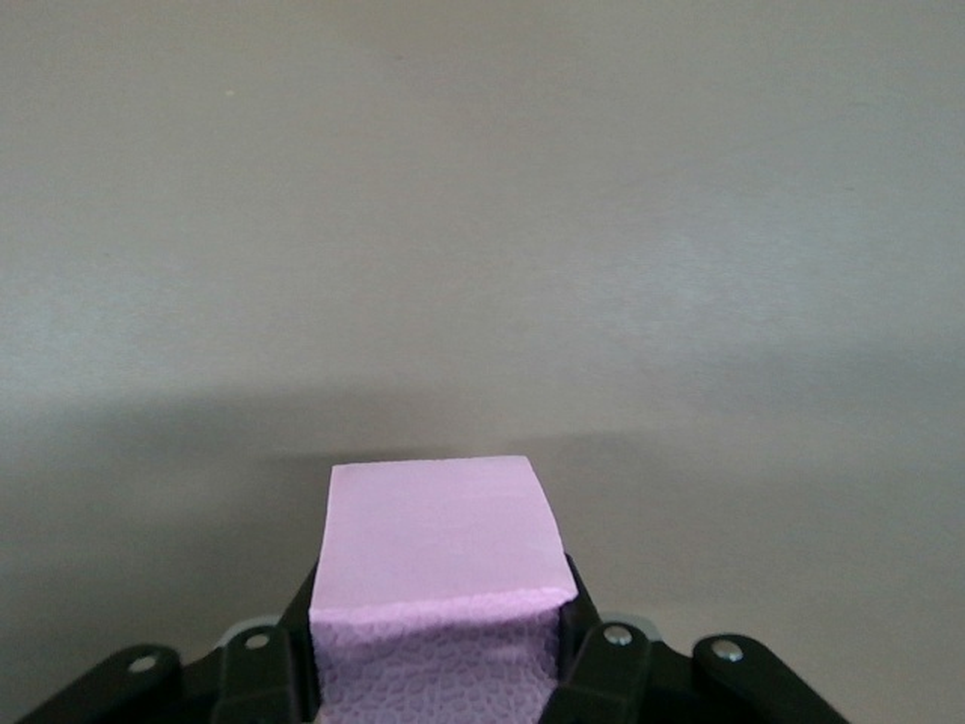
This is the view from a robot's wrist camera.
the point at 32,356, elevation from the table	0.0 cm
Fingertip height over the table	10.4 cm
